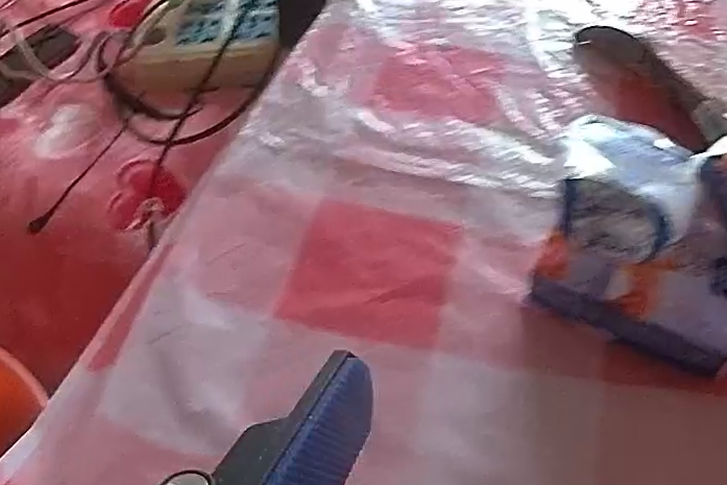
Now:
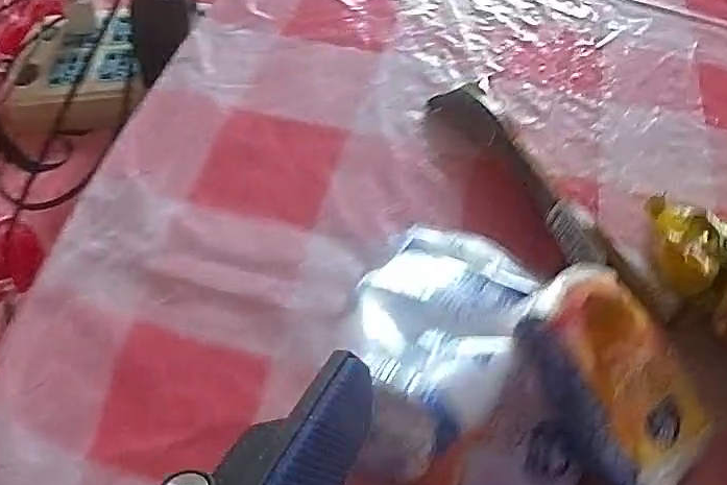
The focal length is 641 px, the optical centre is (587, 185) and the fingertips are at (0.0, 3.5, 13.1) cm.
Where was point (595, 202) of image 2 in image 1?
out of view
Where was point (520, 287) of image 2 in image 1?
[686, 154]
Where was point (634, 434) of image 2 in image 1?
out of view
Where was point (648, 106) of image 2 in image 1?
out of view
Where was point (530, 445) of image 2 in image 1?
[712, 274]
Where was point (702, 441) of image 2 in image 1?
out of view
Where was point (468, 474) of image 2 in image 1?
[661, 296]
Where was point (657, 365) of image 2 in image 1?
out of view
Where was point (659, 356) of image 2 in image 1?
out of view
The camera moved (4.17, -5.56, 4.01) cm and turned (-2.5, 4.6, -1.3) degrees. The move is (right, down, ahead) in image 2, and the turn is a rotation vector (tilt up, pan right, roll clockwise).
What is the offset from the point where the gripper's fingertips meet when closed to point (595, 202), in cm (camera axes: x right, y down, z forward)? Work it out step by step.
In image 1: out of view, so can't triangulate
Depth by eye ~ 28.0 cm
Right of the camera = (x - centre x) * depth / focal length = (595 - 587) * 28.0 / 641 = 0.3 cm
Down from the camera = (y - centre y) * depth / focal length = (202 - 185) * 28.0 / 641 = 0.7 cm
Offset = (right, down, depth) - fingertips = (0.3, 0.7, 28.0) - (0.0, 3.5, 13.1) = (0.3, -2.8, 14.9) cm
Between the fingers? no
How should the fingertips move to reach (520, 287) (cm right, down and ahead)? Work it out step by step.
In image 1: (686, 154)
Lens distortion: small
Corrected for the turn = (686, 154) rotated by (2.5, -4.6, 1.3) degrees = (635, 128)
Disparity in y = 128 - 287 = -159 px
Pixels from centre = 128 - 185 = -57 px
Depth = (focal length * move down - pixels from centre * move ahead) / disparity = (641 * (-5.56) - (-57) * 4.01) / (-159) = (-3563.96 - (-228.57)) / (-159) = -3335.39 / (-159) = 21.0 cm
Right of the camera = (x - centre x) * depth / focal length = (520 - 587) * 21.0 / 641 = -2.2 cm
Down from the camera = (y - centre y) * depth / focal length = (287 - 185) * 21.0 / 641 = 3.3 cm
Offset = (right, down, depth) - fingertips = (-2.2, 3.3, 21.0) - (0.0, 3.5, 13.1) = (-2.2, -0.2, 7.9) cm
Between the fingers? no
